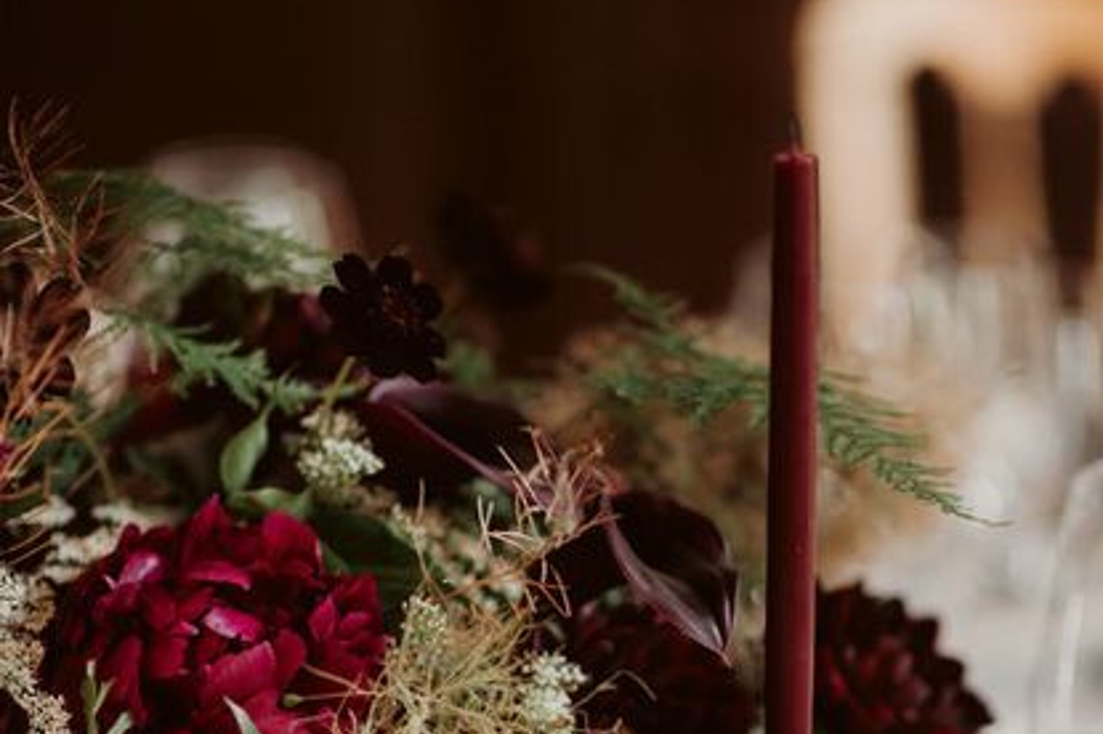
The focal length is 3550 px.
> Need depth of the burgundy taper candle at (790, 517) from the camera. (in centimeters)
It's roughly 105.5 cm from the lens.
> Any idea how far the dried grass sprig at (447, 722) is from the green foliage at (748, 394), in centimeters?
I'd say 21.8 cm.
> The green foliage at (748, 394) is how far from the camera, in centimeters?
I'd say 121.3 cm.
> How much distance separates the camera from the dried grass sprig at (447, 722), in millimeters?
Estimated at 1052 mm.
